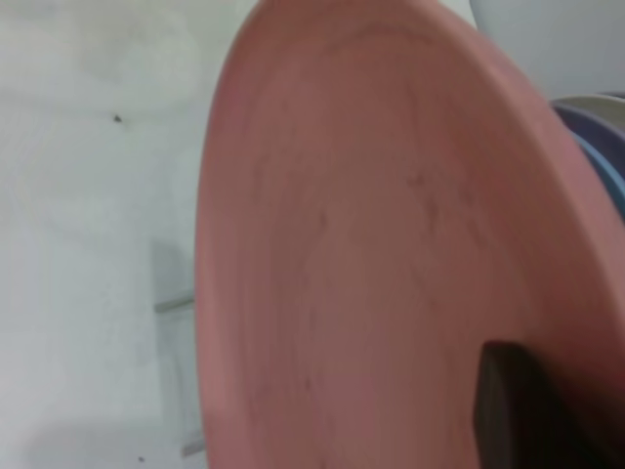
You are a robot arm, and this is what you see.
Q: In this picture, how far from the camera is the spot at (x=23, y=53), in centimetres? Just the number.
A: 38.7
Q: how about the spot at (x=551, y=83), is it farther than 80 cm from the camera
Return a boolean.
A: False
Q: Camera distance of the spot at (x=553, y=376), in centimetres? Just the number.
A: 10.9
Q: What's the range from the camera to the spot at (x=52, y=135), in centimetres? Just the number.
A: 38.0
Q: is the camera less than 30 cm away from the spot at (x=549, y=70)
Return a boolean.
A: False
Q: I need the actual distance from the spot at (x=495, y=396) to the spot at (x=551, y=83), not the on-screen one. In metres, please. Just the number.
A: 0.517
